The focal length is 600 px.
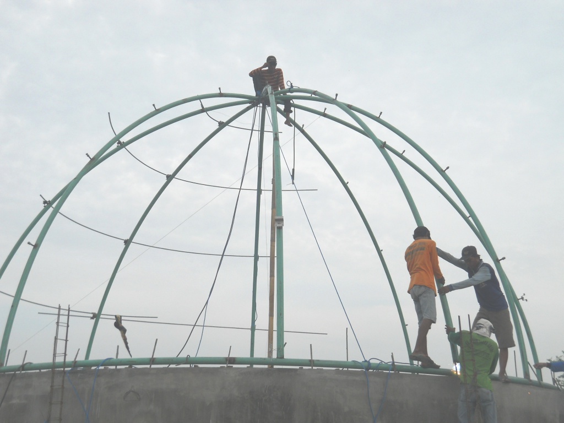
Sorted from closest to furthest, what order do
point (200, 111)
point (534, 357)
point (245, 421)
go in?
1. point (245, 421)
2. point (534, 357)
3. point (200, 111)

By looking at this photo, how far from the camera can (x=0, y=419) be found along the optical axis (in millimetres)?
11062

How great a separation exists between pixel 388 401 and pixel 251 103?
955cm

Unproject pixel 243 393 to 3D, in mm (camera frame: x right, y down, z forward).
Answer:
(-664, 3160, 10383)

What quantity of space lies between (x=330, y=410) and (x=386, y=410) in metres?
1.05

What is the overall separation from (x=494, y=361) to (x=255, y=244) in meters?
9.20

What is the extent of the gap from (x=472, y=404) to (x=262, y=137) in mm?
10350

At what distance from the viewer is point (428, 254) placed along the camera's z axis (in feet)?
38.1

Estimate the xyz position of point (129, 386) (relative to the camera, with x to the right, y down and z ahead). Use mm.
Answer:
(-2703, 3092, 10578)

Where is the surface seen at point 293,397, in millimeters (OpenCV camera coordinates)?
(205, 3224, 10375)

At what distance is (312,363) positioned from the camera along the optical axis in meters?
10.8

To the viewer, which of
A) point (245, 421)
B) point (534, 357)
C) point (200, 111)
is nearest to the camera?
point (245, 421)

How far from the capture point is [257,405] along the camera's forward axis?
10.3 meters

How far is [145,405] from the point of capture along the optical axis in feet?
34.3

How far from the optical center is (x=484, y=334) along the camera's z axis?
430 inches

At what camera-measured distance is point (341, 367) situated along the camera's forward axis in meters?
10.9

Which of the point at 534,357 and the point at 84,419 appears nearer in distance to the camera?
the point at 84,419

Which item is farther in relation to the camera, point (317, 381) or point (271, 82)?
point (271, 82)

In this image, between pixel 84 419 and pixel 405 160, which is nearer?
pixel 84 419

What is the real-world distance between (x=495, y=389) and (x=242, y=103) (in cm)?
998

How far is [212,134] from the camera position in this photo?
1758 cm

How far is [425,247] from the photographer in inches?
456

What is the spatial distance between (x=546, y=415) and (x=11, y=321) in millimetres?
11388
